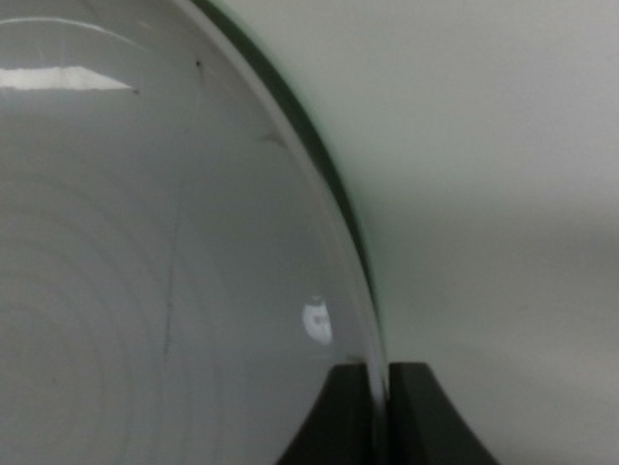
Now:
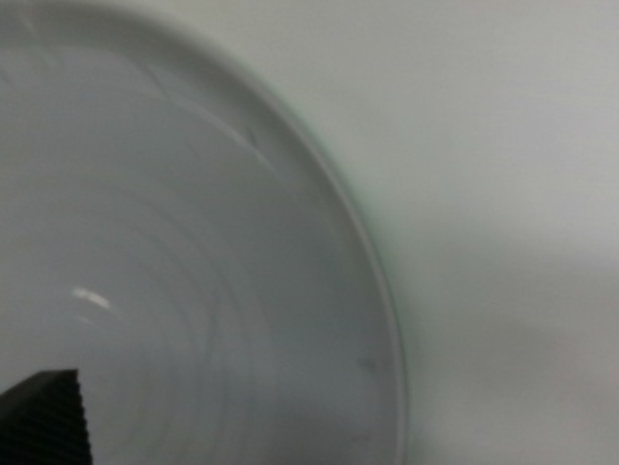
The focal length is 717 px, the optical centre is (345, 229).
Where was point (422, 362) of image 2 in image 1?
[373, 291]
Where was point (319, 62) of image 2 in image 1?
out of view
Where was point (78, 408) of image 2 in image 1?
on the gripper
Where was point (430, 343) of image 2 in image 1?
[379, 270]
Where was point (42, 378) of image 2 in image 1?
on the gripper
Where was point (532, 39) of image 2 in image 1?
out of view
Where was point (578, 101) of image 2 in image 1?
out of view
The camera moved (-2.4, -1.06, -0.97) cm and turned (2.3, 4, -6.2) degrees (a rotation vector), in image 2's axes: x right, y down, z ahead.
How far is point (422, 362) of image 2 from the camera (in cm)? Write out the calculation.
Same point in image 1: (373, 291)
Lens distortion: small
Corrected for the turn = (373, 291) rotated by (-2.3, -4, 6.2) degrees = (315, 320)
Shift in x = 315 - 422 = -107 px
Pixels from centre = 315 - 345 = -30 px
Depth = (focal length * move right - pixels from centre * move ahead) / shift = (717 * (-2.4) - (-30) * (-0.97)) / (-107) = (-1720.8 - 29.1) / (-107) = -1749.9 / (-107) = 16.4 cm
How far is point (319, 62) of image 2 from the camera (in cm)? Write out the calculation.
Same point in image 1: out of view, so can't triangulate
Estimated depth ≈ 16.4 cm
